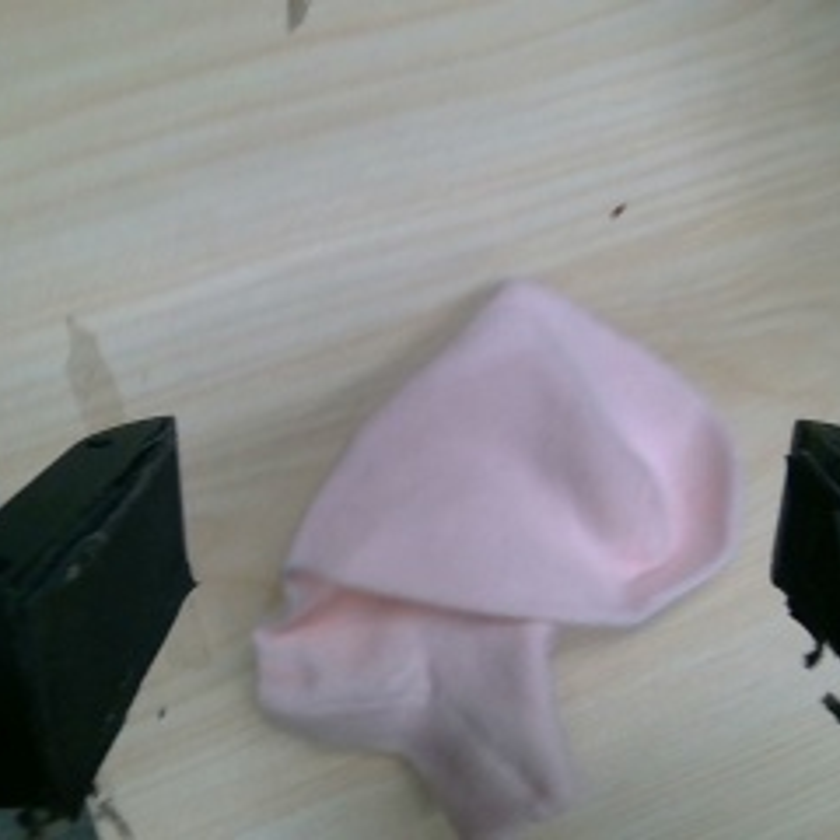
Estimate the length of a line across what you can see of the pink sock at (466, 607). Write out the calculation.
Physical span: about 11.9 cm
Endpoints: (372, 749), (640, 347)
Span in the image = sqrt((640 - 372)^2 + (749 - 347)^2) = 483 px
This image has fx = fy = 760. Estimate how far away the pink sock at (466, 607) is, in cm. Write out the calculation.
Distance = focal length * physical span / span in the image = 760 * 11.9 / 483 = 18.7 cm
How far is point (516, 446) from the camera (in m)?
0.19
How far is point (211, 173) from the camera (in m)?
0.20
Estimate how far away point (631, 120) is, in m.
0.20
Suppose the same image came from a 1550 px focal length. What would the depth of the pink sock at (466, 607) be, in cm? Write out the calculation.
Distance = focal length * physical span / span in the image = 1550 * 11.9 / 483 = 38.2 cm
